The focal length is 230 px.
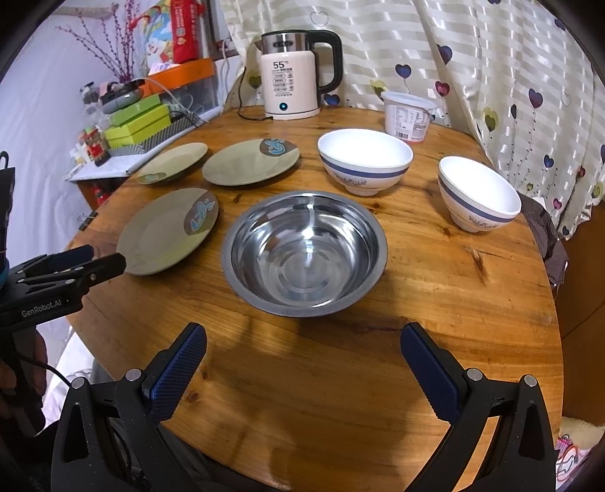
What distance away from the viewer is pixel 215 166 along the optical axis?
328mm

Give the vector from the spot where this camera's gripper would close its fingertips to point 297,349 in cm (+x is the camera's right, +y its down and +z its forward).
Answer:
(-0.4, 3.2, 3.3)

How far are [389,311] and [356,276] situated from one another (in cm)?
4.0

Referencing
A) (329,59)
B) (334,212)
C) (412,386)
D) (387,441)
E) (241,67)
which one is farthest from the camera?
(241,67)

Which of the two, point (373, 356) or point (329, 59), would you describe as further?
point (329, 59)

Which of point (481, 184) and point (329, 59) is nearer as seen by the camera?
point (481, 184)

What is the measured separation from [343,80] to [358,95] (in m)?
0.066

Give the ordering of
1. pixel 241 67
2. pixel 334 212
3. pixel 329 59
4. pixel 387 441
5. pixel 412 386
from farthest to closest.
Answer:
pixel 241 67 > pixel 329 59 > pixel 334 212 > pixel 412 386 > pixel 387 441

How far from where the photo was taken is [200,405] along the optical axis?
134 mm

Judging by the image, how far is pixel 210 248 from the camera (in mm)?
235

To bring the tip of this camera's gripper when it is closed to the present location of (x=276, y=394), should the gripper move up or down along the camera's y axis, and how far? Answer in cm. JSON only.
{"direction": "down", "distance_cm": 5.9}

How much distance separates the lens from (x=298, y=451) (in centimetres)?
11.3

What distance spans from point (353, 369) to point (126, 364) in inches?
7.88

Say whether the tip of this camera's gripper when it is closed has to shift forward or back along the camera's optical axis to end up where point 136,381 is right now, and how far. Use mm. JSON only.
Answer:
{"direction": "back", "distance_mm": 72}

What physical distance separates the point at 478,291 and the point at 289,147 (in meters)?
0.325

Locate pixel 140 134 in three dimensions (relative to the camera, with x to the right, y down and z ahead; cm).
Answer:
(-46.2, -34.9, 47.7)

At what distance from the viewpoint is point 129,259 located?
222 mm

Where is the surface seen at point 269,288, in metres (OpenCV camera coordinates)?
(-0.027, 0.026, 0.192)

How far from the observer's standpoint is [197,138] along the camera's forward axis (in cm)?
47.5

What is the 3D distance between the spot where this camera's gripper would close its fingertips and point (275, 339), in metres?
0.052

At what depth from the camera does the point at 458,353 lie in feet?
0.471

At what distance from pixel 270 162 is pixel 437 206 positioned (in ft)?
0.799

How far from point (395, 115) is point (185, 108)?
65.8cm

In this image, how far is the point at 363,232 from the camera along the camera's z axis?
0.194m

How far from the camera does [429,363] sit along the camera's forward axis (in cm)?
7.4

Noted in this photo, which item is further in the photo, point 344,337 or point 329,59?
point 329,59

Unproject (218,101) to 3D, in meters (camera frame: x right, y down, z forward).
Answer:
(-0.327, -0.608, 0.719)
